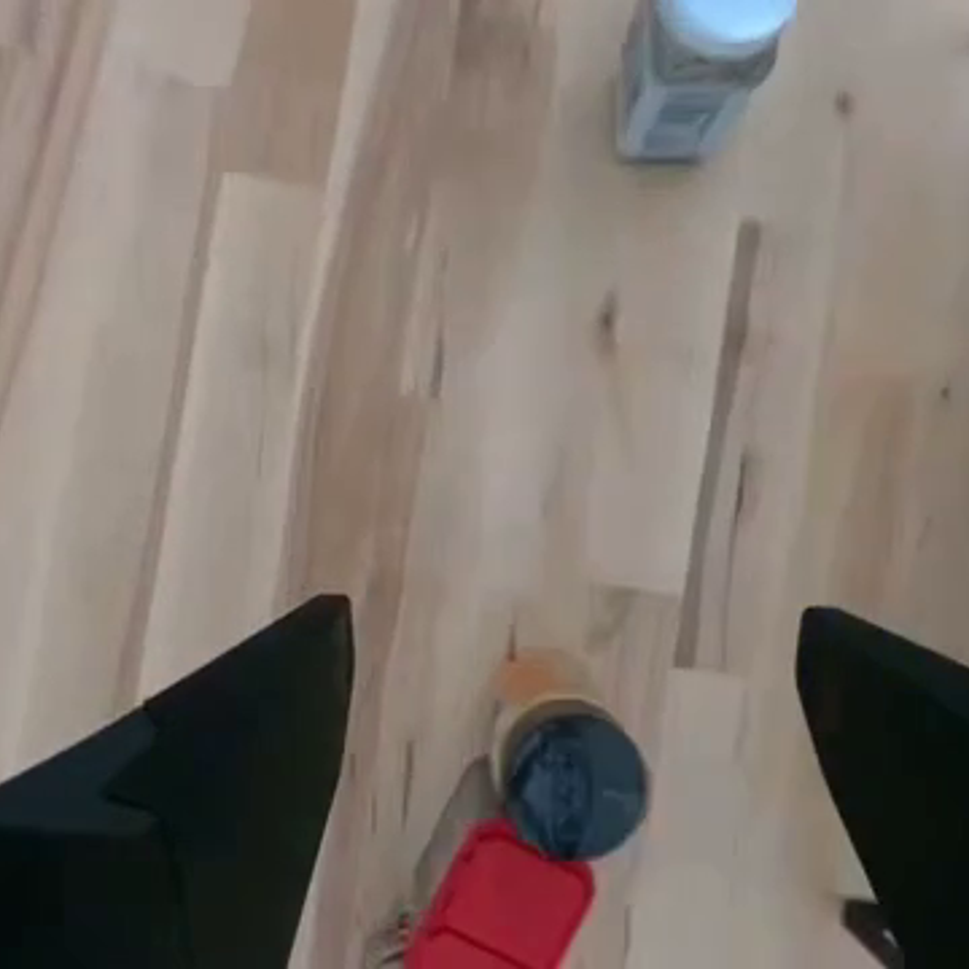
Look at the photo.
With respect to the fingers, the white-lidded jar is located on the right.
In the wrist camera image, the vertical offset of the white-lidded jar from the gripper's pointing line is 0.093 metres up.
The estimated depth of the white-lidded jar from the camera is 0.278 metres.
